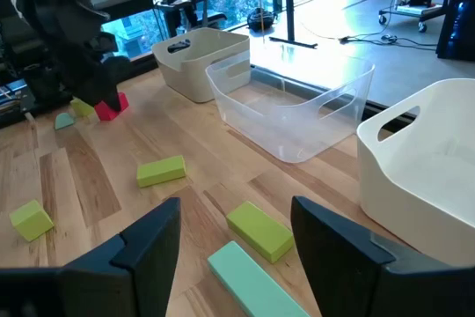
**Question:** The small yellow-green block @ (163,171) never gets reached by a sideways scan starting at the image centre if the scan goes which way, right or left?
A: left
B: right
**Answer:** B

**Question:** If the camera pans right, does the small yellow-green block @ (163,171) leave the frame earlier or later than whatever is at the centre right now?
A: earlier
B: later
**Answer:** A

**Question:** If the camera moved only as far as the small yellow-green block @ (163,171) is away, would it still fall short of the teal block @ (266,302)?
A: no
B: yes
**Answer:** A

